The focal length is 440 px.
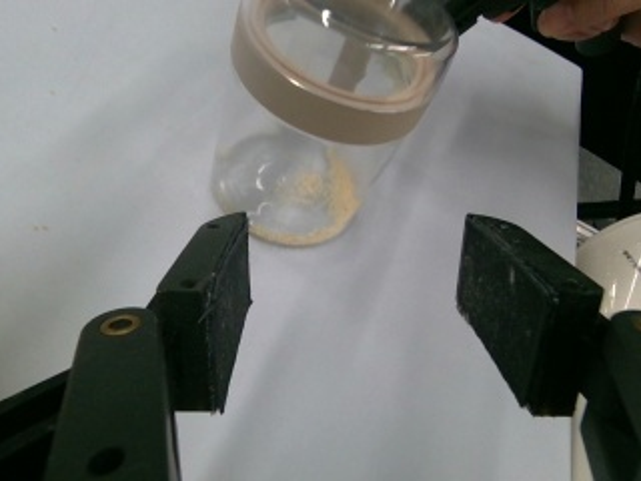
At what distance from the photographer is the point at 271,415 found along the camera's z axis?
0.17 m

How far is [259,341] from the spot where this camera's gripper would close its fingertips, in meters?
0.09

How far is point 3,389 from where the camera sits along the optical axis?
0.488 feet

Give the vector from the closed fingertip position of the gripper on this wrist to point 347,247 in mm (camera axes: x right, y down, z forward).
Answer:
(6, 2, 116)

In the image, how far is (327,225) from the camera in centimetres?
21.2

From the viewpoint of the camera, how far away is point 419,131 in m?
0.29

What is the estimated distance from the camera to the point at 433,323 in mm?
220

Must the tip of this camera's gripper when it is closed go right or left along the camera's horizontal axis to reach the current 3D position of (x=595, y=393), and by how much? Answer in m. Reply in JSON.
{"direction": "right", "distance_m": 0.037}

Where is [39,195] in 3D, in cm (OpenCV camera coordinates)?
(-12.5, -2.0, 19.0)

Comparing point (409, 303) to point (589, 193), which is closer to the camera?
point (409, 303)

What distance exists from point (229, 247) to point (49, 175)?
0.15 meters

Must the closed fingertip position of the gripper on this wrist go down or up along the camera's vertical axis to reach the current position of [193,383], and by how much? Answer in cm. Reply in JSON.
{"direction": "down", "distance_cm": 2.3}

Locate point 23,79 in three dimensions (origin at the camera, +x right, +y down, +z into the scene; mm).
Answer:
(-153, -83, 219)

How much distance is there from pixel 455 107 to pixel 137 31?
0.22 meters

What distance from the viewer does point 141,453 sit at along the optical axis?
0.153 ft

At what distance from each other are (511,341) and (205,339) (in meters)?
0.06

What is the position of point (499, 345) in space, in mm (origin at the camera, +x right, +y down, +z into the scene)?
(36, 21, 87)

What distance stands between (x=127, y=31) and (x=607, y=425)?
0.969 feet

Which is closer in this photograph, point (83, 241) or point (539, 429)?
point (83, 241)

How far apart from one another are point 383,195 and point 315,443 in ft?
0.46

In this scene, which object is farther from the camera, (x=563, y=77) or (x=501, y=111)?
(x=563, y=77)

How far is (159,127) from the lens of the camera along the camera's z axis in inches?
9.04

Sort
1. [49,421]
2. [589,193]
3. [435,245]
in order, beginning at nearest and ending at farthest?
[49,421], [435,245], [589,193]

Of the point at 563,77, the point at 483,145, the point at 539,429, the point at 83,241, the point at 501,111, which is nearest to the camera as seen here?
the point at 83,241

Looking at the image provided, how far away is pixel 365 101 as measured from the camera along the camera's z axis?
155mm

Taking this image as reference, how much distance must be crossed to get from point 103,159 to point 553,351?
8.14 inches

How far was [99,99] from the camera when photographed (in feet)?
0.74
